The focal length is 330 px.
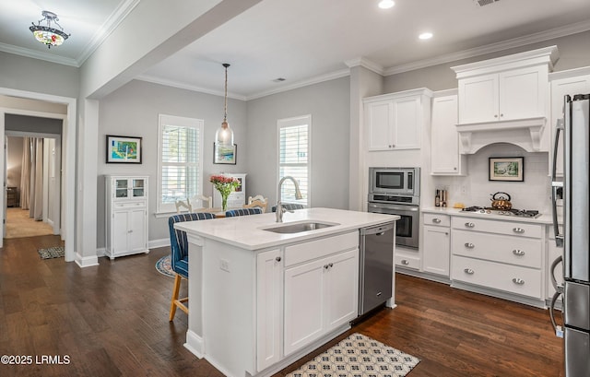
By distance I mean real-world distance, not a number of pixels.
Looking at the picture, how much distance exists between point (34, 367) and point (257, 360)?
1558mm

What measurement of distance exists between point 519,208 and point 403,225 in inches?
53.0

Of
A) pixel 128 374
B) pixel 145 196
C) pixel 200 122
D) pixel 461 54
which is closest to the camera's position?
pixel 128 374

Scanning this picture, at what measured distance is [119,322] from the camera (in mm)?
2938

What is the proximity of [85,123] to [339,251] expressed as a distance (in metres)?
4.09

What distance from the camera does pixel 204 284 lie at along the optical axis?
7.93 ft

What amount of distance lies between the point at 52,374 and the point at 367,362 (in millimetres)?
2111

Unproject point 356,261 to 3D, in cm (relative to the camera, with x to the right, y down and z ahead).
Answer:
(52, 62, 284)

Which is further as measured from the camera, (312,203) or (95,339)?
(312,203)

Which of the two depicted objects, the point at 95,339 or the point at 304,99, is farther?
the point at 304,99

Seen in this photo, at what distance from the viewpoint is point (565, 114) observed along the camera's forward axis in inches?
58.3

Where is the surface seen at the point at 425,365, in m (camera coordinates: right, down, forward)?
(0.92, 1.24, 2.34)

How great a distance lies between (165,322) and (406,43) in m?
4.12

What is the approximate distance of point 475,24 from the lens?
3.60 m

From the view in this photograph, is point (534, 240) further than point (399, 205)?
No

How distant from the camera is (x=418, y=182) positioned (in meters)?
4.30

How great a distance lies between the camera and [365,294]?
2.95 metres

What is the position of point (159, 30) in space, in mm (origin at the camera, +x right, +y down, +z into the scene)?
(-1122, -1310, 2762)

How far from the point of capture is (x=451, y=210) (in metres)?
4.11

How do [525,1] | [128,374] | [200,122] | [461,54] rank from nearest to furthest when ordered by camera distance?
[128,374] < [525,1] < [461,54] < [200,122]

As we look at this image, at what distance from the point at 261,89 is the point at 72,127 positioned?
10.6 feet

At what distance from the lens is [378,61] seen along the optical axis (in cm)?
482

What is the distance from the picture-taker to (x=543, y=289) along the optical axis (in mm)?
3344
